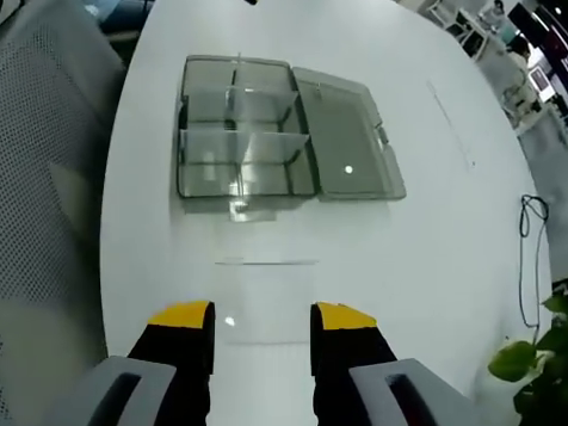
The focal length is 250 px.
From the viewpoint of this photo, point [347, 187] is 24.4 centimetres away.
The depth of point [436, 98] is 42.6 centimetres.
Depth-wise, of point [304, 178] and point [448, 57], the nearer is point [304, 178].
Measured from the camera, point [115, 246] is 18.3 centimetres away.
Taking depth into account, point [448, 57] and point [264, 400] are 95.9 centimetres apart.
As far as I can tell, point [109, 227] is 18.5 centimetres from the camera.
